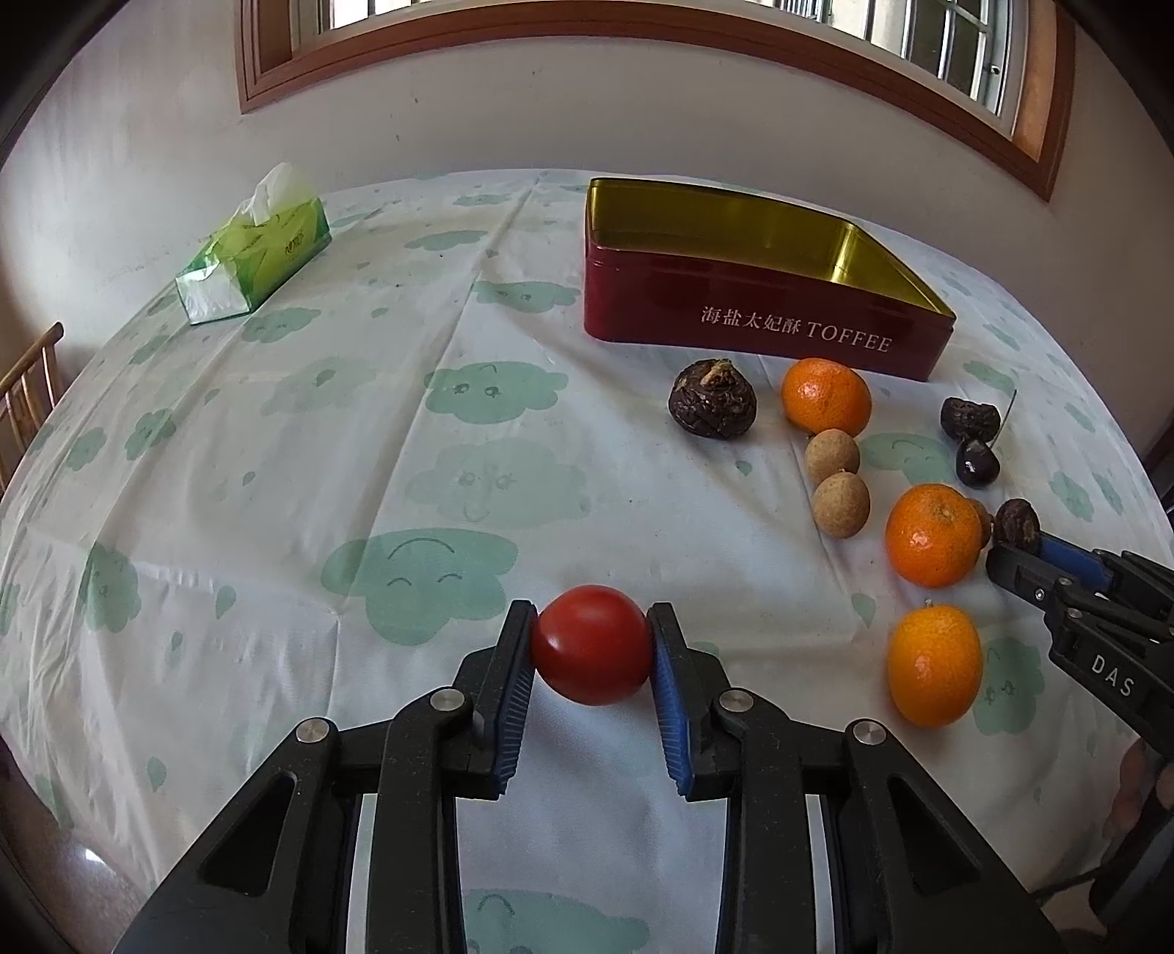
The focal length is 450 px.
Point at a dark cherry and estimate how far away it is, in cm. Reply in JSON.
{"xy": [976, 465], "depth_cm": 16.8}
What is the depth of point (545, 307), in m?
0.247
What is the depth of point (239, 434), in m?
0.181
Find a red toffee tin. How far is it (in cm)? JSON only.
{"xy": [695, 266], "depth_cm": 19.2}
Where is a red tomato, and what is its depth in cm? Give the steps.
Location: (588, 641)
Endpoints: (552, 688), (636, 604)
Size in the image = sqrt((636 - 552)^2 + (688 - 604)^2) = 119 px
Physical size ≈ 2.9 cm
Distance = focal length * physical size / size in the image = 450 * 2.9 / 119 = 11.0 cm
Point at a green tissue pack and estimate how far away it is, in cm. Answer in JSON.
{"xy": [279, 230], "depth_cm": 26.4}
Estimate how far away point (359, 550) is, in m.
0.146
